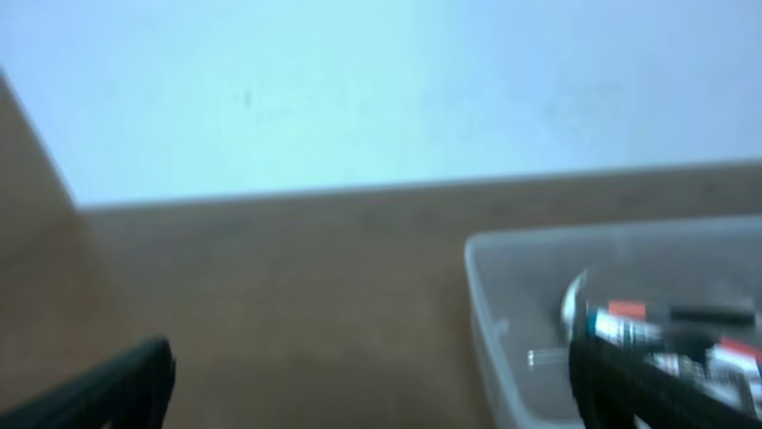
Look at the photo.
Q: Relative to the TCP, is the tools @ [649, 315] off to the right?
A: Yes.
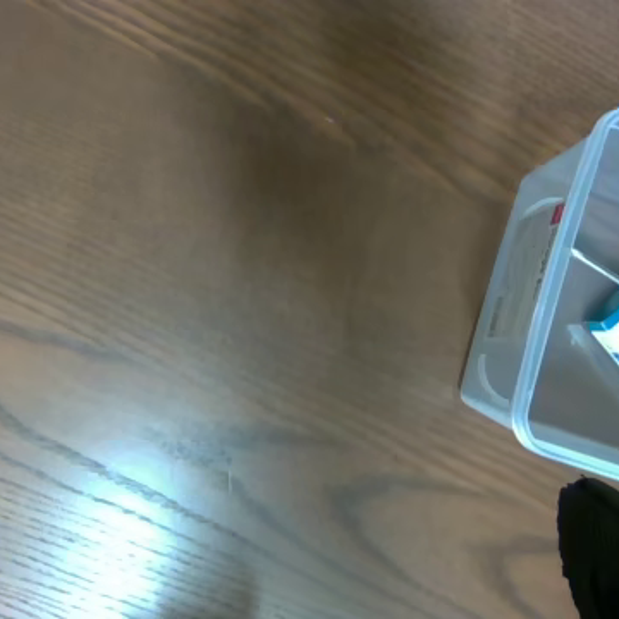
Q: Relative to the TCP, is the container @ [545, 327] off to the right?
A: Yes.
